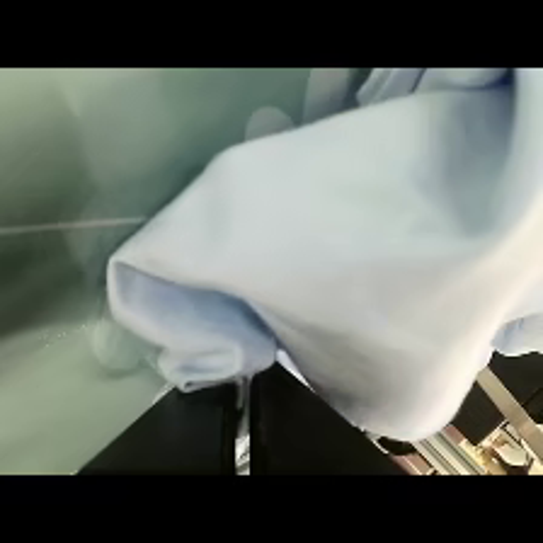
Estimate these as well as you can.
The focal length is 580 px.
(1) What is the true 3D distance from the point at (141, 98) to the point at (98, 166)? Give it in centimeters.
Solution: 1.6 centimeters.
(2) need distance the point at (139, 173) to the point at (192, 170)
Give it in centimeters.
Solution: 1.5 centimeters.
(3) the depth at the point at (141, 98)? Give it in centimeters.
Solution: 10.9 centimeters.
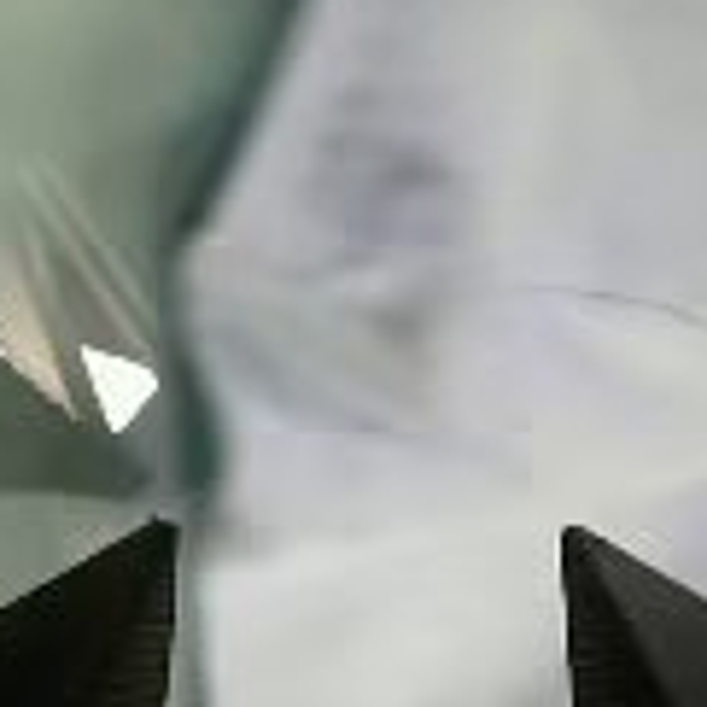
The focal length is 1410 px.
(4) What is the true 3D distance from the point at (394, 236) to the point at (704, 2)? Give it in centimeters.
Solution: 4.9 centimeters.
(5) need distance the point at (271, 143) to the point at (464, 663)
Give it in centimeters.
Solution: 15.0 centimeters.
(6) the depth at the point at (464, 663)? Give it in centimeters.
Solution: 27.0 centimeters.
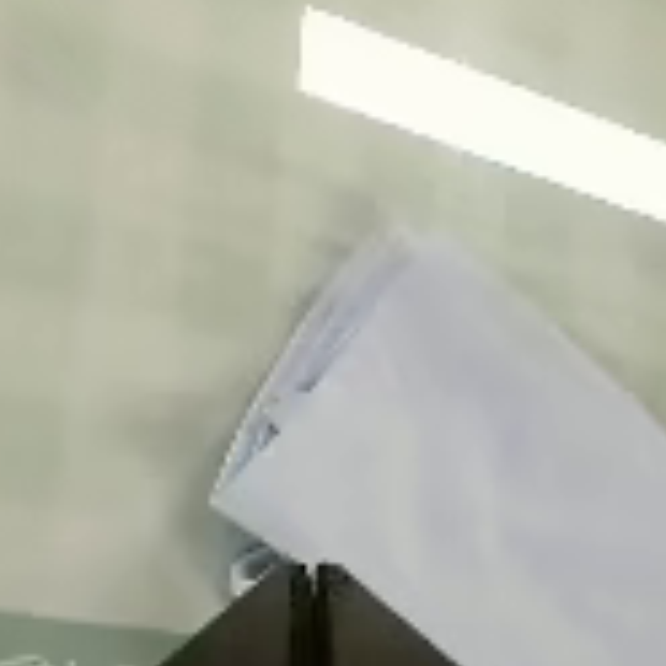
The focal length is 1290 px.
(7) What is the true 3D distance from the point at (115, 163) to the point at (523, 502)? Give it in centimeters.
Solution: 21.4 centimeters.
(8) need distance the point at (523, 77) to the point at (34, 335)
Give it in centimeters.
Solution: 27.6 centimeters.
(9) the depth at the point at (657, 523)? Give it in centimeters.
Solution: 56.2 centimeters.
